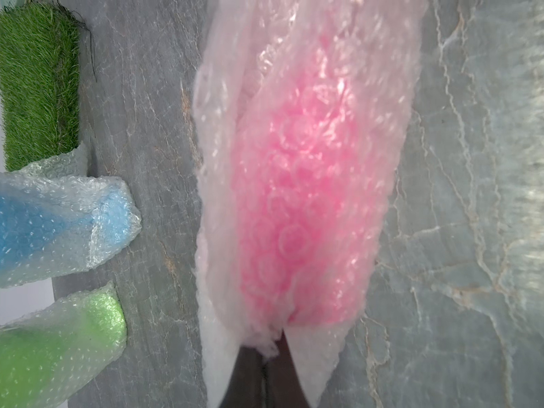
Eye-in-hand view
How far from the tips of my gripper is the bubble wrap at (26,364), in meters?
0.273 m

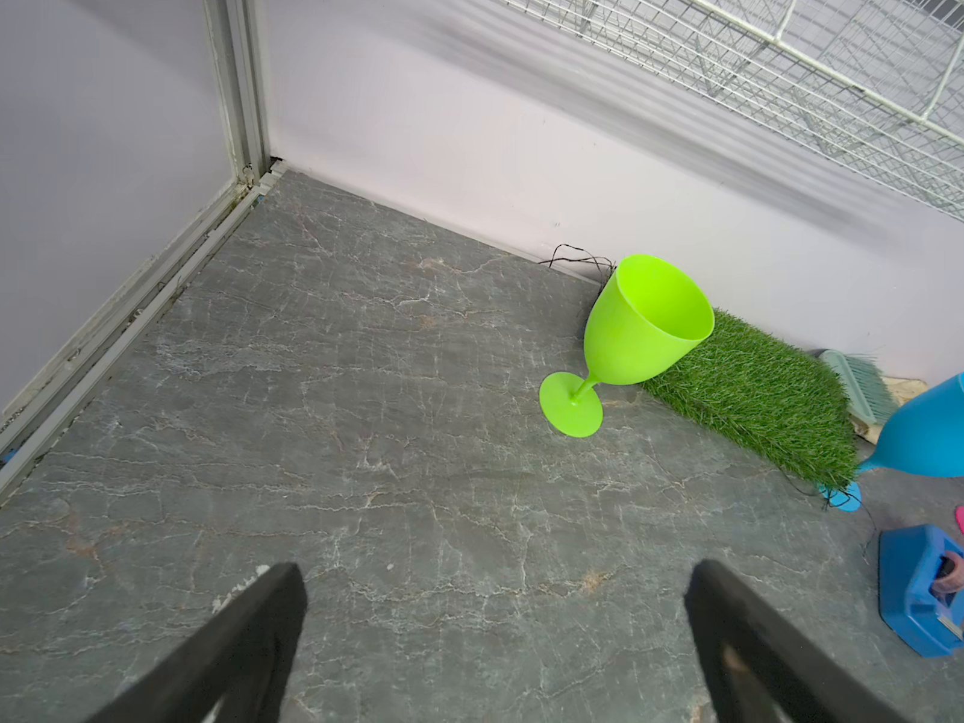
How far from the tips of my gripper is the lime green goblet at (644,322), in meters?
0.236 m

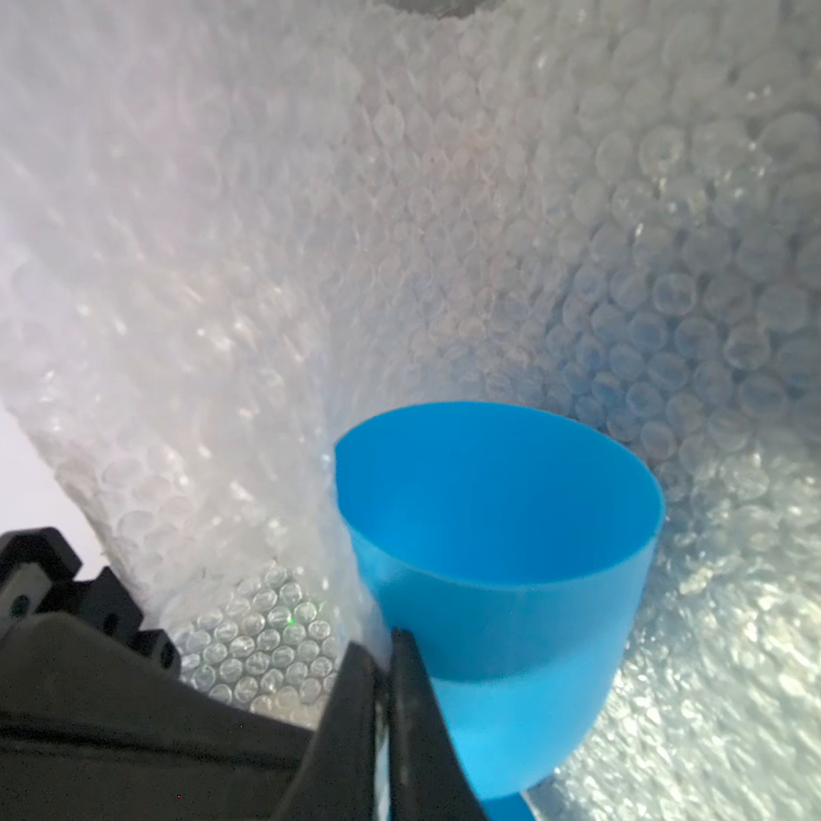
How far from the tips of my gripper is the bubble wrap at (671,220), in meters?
0.116 m

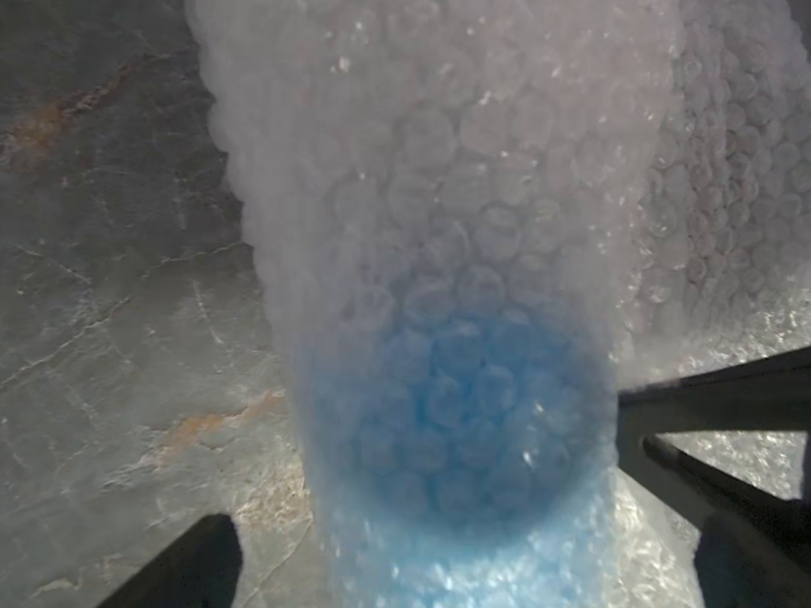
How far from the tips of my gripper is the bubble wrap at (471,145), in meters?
0.074 m

